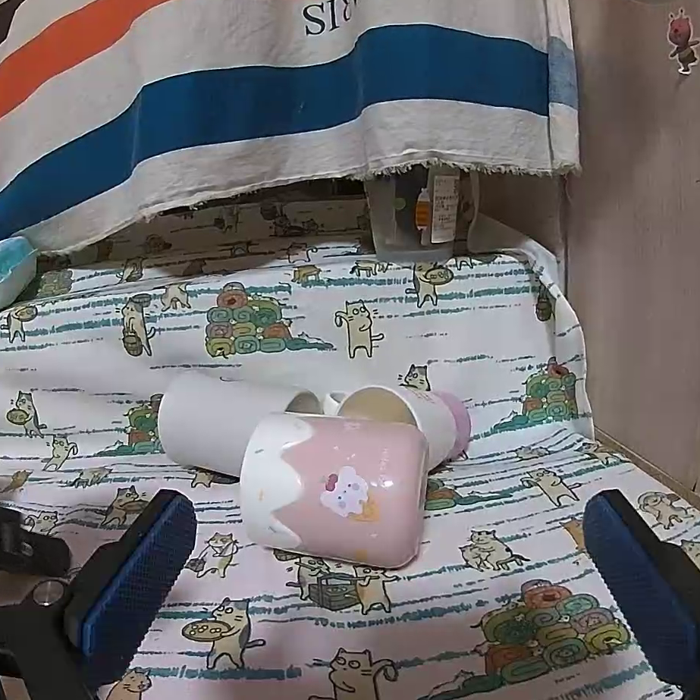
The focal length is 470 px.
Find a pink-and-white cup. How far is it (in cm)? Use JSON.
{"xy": [330, 488], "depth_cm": 22.3}
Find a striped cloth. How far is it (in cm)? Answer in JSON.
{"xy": [56, 46], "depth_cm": 29.2}
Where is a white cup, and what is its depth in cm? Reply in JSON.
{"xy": [208, 422], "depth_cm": 32.3}
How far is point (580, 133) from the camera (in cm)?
36.5
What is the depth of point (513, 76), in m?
0.325
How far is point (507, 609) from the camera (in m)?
0.214
